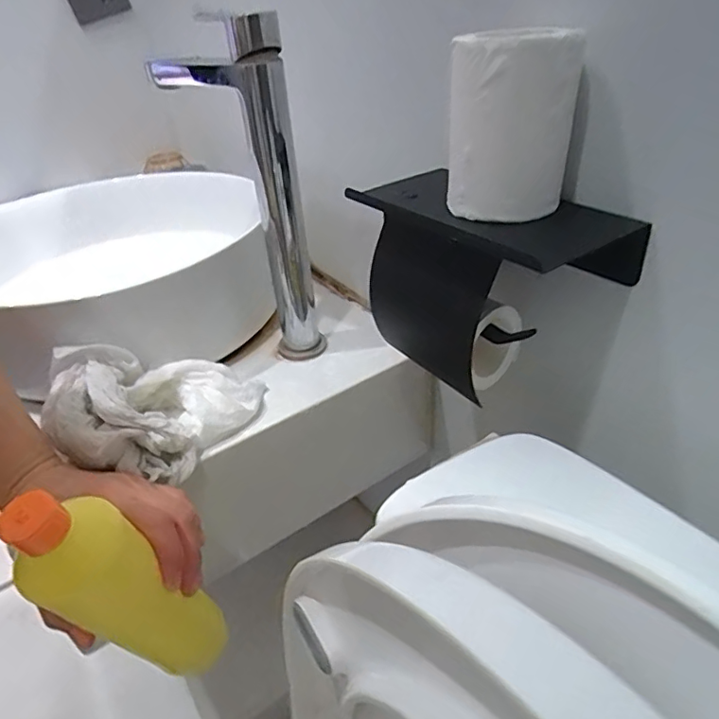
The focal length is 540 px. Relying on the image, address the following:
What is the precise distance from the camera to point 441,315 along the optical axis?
38.1 centimetres

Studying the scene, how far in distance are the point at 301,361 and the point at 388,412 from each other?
101 millimetres

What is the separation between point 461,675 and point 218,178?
0.61 meters

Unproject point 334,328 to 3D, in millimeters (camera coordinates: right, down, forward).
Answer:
(-27, -34, 586)

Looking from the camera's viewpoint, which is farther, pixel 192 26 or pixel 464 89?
pixel 192 26

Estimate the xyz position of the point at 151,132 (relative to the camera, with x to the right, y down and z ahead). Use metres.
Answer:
(-0.335, -0.365, 0.865)

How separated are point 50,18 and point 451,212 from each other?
0.77 metres

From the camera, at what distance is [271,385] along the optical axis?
1.679ft

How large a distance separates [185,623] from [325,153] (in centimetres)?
48.6

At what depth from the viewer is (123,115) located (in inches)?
33.31

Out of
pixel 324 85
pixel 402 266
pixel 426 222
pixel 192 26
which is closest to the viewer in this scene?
pixel 426 222

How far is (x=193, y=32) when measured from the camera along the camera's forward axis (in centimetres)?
73.2

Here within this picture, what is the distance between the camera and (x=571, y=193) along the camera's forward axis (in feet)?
1.16

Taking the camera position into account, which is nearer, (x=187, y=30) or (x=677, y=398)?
(x=677, y=398)

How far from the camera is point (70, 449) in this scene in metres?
0.40

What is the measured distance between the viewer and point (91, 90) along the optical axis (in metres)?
0.82

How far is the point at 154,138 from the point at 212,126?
11.1 centimetres

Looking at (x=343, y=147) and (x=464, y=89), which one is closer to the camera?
(x=464, y=89)

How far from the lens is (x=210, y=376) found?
470 millimetres

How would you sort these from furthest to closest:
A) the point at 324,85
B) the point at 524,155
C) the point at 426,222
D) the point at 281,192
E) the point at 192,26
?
the point at 192,26 → the point at 324,85 → the point at 281,192 → the point at 426,222 → the point at 524,155

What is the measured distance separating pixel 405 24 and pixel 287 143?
128 millimetres

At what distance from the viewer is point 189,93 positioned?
81.1 centimetres

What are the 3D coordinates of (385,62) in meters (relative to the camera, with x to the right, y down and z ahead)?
(0.023, -0.258, 0.466)
